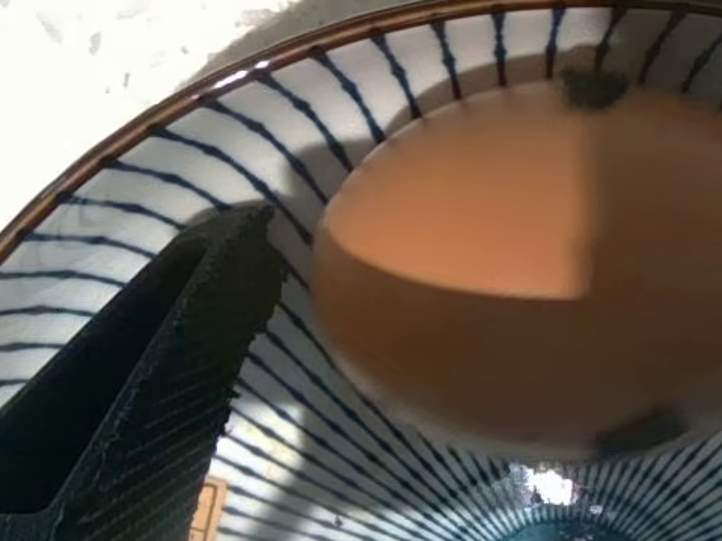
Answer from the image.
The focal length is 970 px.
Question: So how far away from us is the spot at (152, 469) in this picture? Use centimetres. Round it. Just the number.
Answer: 10

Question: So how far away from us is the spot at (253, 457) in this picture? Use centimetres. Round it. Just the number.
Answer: 14

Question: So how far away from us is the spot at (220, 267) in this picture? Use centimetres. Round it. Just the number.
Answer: 11

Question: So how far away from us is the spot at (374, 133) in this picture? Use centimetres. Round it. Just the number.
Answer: 12

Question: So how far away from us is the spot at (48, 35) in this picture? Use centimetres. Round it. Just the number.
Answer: 14

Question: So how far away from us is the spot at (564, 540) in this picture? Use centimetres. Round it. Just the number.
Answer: 14

